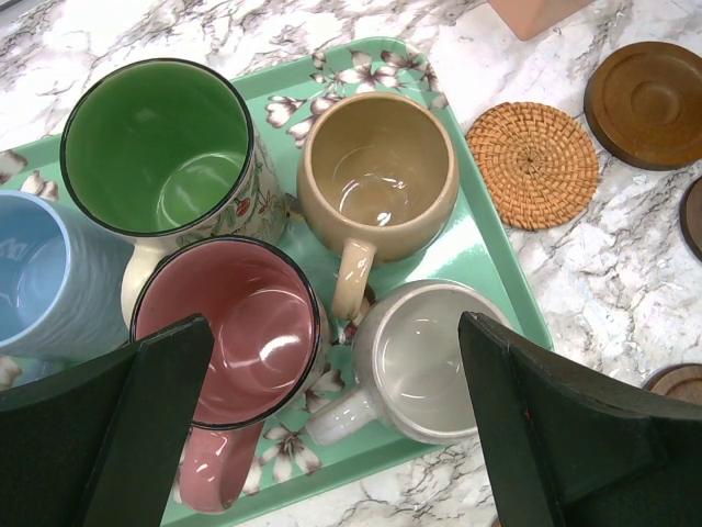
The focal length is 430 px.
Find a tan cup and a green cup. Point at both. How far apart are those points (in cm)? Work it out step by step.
Tan cup: at (378, 169), depth ≈ 31.2 cm
Green cup: at (167, 165), depth ≈ 30.1 cm
Offset across the image ≈ 15.0 cm
Depth offset = 31.2 - 30.1 = 1.1 cm
Distance = √(offset across the image² + depth offset²) = √(15.0² + 1.1²) = 15.0 cm
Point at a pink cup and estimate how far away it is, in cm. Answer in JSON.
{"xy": [259, 304], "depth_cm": 30.3}
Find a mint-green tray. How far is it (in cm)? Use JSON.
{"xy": [286, 96], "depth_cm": 34.9}
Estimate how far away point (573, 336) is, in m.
0.311
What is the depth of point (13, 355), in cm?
24.4
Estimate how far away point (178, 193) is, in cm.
31.3
